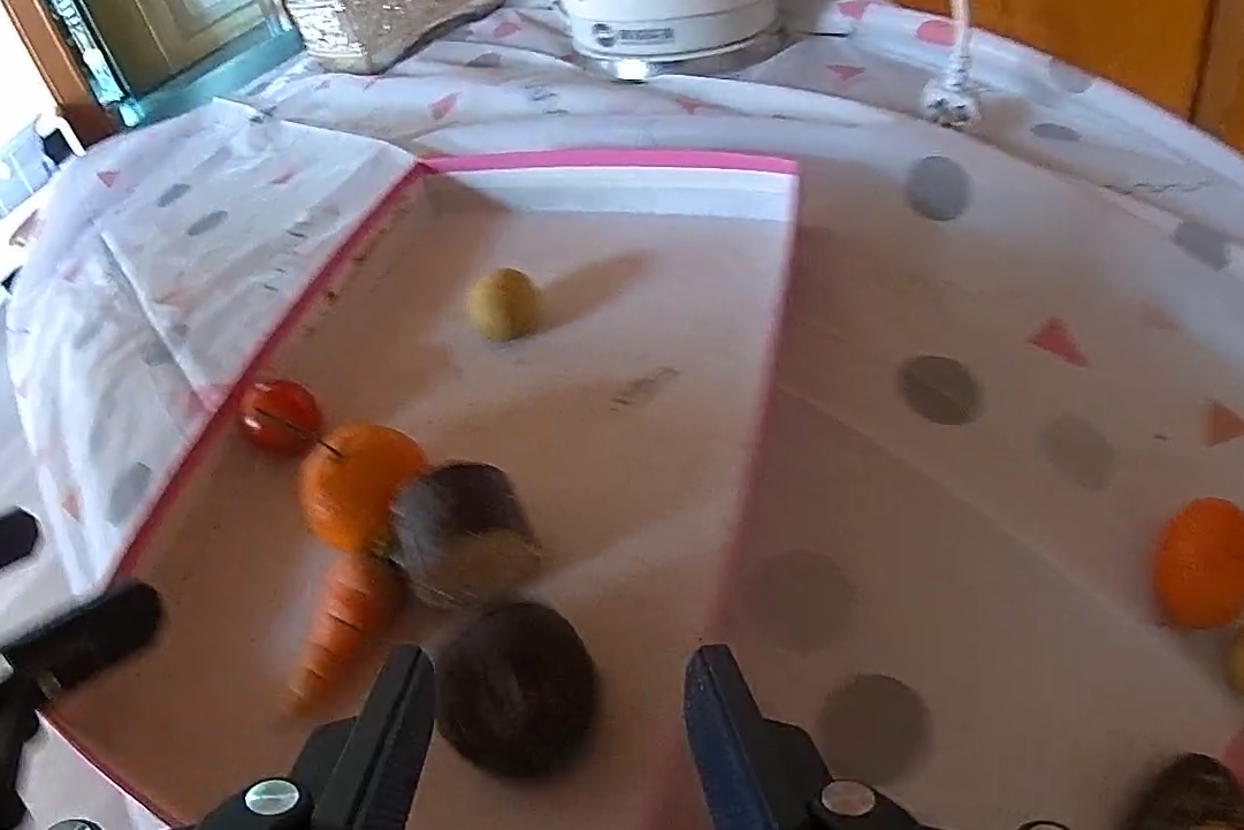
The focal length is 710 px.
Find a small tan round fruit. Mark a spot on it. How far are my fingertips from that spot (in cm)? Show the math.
Where the fingertips would meet: pixel (561, 667), depth: about 12.9 cm
Small tan round fruit: pixel (505, 305), depth: about 25.3 cm
Ahead = object depth - fingertip depth = 25.3 - 12.9 = 12.4 cm
Right of the fingertips: about -1.9 cm
Down from the fingertips: about -9.7 cm
Distance = sqrt(ahead^2 + right^2 + down^2) = sqrt(12.4^2 + (-1.9)^2 + (-9.7)^2) = 15.9 cm
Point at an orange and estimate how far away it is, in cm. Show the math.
Location: (352, 477)
Edge pixels: (318, 537), (387, 427)
Span in pixels = sqrt((387 - 318)^2 + (537 - 427)^2) = 130 px
Actual span: about 3.9 cm
Distance = focal length * actual span / span in pixels = 710 * 3.9 / 130 = 21.3 cm
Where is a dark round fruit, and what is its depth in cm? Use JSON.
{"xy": [518, 685], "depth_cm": 16.2}
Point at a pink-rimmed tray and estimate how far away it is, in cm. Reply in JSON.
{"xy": [620, 420], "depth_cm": 23.3}
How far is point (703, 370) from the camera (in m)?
0.238
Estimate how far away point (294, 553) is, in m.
0.229
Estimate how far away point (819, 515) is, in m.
0.199
